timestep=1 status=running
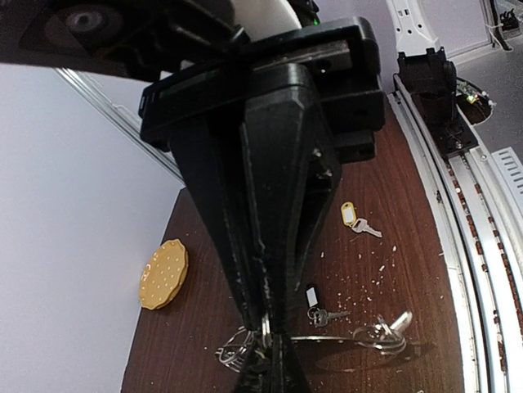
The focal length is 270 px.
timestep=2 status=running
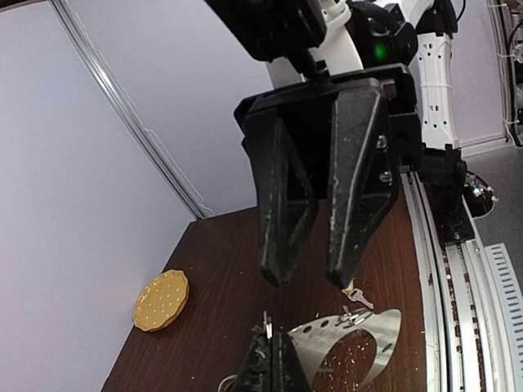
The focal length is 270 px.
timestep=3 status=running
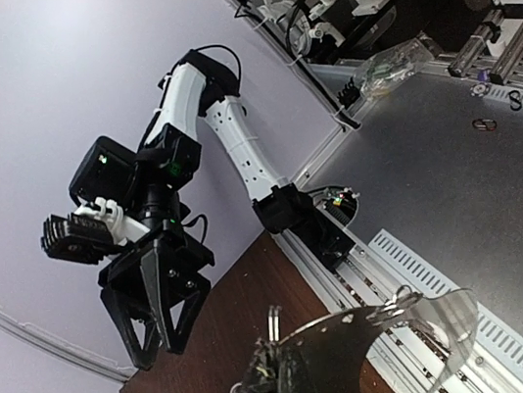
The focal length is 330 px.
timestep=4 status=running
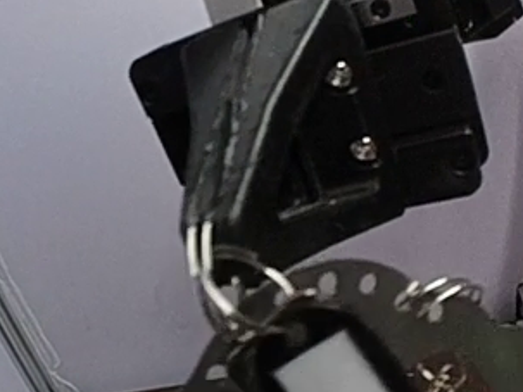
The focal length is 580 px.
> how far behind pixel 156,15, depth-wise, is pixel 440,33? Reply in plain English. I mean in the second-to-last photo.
by 134.8 cm
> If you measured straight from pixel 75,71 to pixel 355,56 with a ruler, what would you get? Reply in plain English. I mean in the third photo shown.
I'd say 87.4 cm.
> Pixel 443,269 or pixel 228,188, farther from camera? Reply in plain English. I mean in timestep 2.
Pixel 228,188.
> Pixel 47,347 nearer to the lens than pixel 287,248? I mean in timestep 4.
No.
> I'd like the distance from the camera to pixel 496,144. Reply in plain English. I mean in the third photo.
Roughly 44.7 cm from the viewpoint.
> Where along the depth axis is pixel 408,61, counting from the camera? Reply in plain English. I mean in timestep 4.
Looks like 16.1 cm.
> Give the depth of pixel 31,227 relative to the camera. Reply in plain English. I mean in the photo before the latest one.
The depth is 65.5 cm.
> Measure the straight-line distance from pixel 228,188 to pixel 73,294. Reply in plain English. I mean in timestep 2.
My estimate is 56.9 cm.
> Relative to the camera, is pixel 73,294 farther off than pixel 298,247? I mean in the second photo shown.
Yes.
